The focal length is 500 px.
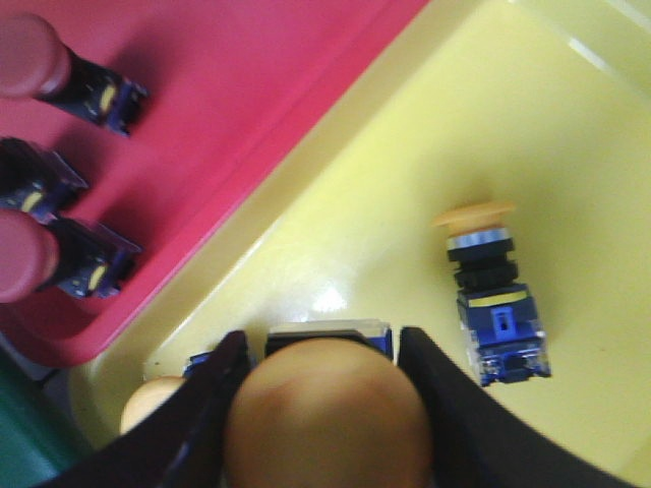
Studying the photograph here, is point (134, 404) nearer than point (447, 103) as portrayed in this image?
Yes

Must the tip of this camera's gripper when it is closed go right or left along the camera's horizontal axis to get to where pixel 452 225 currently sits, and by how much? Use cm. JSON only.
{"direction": "right", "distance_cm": 5.6}

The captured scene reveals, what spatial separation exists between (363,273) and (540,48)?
0.14 m

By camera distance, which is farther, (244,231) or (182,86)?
(182,86)

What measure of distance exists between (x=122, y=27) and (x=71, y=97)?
0.07 metres

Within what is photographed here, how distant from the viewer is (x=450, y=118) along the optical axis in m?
0.26

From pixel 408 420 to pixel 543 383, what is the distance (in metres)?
0.18

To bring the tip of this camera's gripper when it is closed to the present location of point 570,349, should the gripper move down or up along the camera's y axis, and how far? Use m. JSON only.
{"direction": "down", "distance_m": 0.023}

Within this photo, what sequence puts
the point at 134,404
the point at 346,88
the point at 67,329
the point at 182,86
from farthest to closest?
the point at 182,86, the point at 67,329, the point at 346,88, the point at 134,404

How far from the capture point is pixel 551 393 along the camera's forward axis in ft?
0.79

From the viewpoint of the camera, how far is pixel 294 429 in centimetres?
8.3

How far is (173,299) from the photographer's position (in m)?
0.25

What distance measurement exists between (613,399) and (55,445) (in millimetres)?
248

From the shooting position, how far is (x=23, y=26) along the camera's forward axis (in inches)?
8.41

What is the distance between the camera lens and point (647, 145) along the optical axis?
242 mm

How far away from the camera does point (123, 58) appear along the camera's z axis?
0.29 meters

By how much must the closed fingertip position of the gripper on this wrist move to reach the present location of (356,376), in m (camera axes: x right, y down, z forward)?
(0.003, -0.006, -0.028)

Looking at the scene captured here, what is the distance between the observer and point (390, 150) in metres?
0.26

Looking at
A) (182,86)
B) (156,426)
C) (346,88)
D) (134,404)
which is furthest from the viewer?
(182,86)

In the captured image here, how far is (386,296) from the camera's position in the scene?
0.26m

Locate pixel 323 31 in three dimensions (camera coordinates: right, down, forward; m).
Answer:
(0.001, -0.108, 0.270)

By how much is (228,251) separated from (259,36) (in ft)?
0.39

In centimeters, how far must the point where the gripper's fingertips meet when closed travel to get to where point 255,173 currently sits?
14.1

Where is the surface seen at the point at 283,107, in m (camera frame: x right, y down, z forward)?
(-0.021, -0.067, 0.270)

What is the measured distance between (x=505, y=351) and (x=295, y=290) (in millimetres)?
106

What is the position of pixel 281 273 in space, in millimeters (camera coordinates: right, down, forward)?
(-22, 22, 265)
